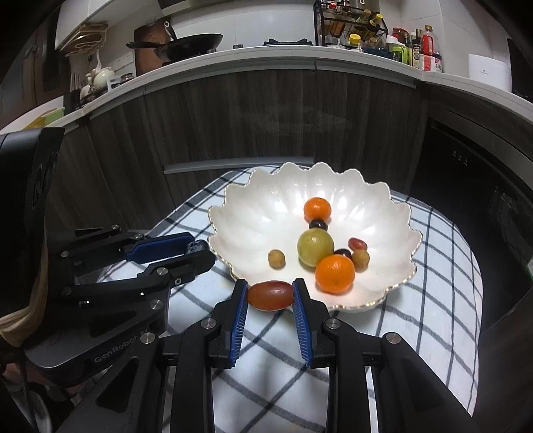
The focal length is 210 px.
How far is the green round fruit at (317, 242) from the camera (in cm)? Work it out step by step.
Real size ≈ 4.5 cm
Opposite edges: (299, 257), (329, 234)
Size in the image = √((329 − 299)² + (257 − 234)²) = 38 px
Distance = focal length × real size ÷ size in the image = 210 × 4.5 ÷ 38 = 24.9 cm
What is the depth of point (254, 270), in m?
0.26
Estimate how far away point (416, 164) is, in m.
0.59
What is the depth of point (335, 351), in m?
0.06
